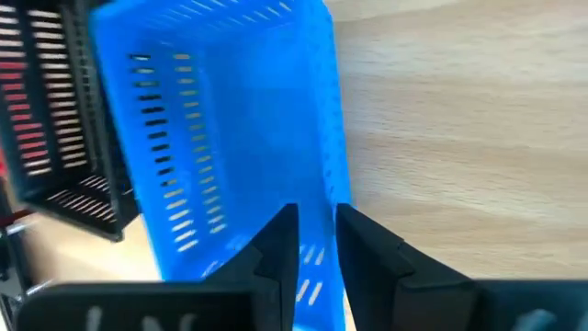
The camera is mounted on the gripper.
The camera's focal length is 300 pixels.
The black basket at (55,119): less than 50 centimeters from camera?
A. No B. Yes
=> B. Yes
How far would I have to move to get from the black basket at (55,119) to the spot at (158,51) in a straight line?
A. 36.1 centimeters B. 12.8 centimeters C. 21.5 centimeters D. 60.7 centimeters
=> B. 12.8 centimeters
Now find how far the blue basket at (220,138) is from the spot at (456,198).
A. 7.9 centimeters B. 13.6 centimeters
=> B. 13.6 centimeters
Which is closer to where the photo was taken from, the blue basket at (220,138) or the spot at (158,51)?
A. the spot at (158,51) B. the blue basket at (220,138)
=> A. the spot at (158,51)
Depth to the spot at (13,77), please.
A. 19.4 centimeters B. 31.2 centimeters C. 50.2 centimeters D. 80.7 centimeters
=> A. 19.4 centimeters
